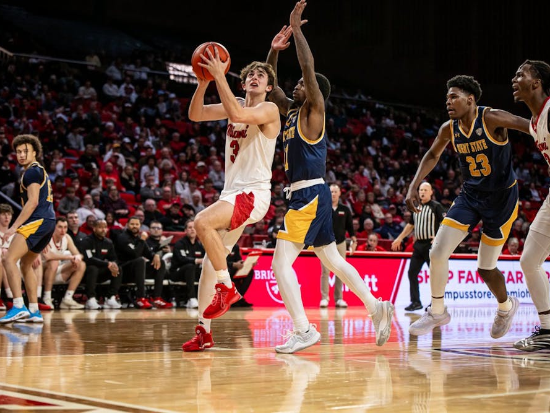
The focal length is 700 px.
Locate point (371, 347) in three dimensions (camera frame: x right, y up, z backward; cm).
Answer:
(77, -113, -560)

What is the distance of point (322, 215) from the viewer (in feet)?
17.8

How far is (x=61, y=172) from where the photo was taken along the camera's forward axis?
1472 centimetres

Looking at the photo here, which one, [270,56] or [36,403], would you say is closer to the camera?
[36,403]

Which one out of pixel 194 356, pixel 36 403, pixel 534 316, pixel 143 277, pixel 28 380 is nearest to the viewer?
pixel 36 403

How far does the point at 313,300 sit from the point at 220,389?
9.88m

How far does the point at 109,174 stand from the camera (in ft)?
49.7

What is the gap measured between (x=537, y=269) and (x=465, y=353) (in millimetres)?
1102

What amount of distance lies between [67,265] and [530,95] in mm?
8080

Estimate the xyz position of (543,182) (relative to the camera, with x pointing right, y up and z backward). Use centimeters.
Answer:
(938, 82, -2448)

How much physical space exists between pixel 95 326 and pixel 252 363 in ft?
11.4

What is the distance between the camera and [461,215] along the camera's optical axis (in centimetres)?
599

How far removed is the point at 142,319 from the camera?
883 centimetres

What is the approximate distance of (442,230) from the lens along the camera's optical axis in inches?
239

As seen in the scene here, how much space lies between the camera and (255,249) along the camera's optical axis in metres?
12.9

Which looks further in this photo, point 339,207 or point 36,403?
point 339,207

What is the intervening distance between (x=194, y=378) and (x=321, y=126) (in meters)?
2.41

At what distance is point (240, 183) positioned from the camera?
5.31m

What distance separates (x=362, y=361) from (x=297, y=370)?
2.16ft

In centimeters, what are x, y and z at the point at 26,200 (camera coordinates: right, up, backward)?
(-298, 7, -830)

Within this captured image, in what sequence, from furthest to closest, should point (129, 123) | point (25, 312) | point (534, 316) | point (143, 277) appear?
point (129, 123) > point (143, 277) > point (534, 316) > point (25, 312)

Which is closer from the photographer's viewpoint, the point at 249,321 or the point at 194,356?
the point at 194,356

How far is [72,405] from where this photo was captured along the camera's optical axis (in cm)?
288
